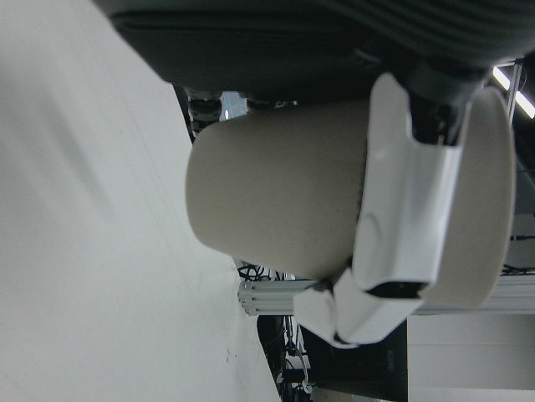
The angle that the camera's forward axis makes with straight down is 76°.
